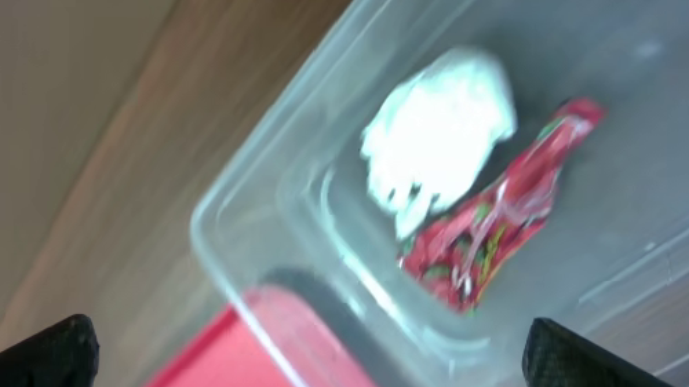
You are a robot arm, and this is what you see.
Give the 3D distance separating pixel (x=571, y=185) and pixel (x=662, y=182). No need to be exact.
roughly 4 centimeters
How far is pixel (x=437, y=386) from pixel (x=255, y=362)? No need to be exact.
About 15 centimeters.
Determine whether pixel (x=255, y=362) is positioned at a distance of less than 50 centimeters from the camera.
Yes
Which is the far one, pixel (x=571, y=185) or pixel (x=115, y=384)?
Pixel (x=115, y=384) is the farther one.
